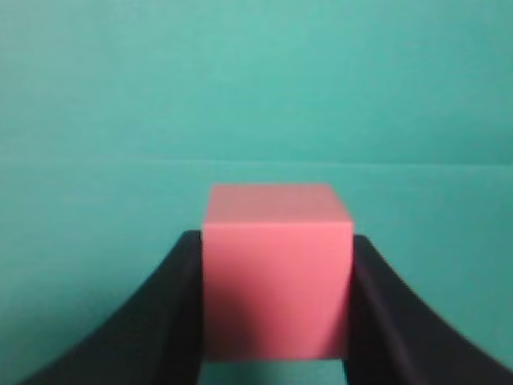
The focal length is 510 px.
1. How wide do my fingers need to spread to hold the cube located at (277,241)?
About 2.9 centimeters.
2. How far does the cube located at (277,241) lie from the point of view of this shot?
About 10.2 centimeters.
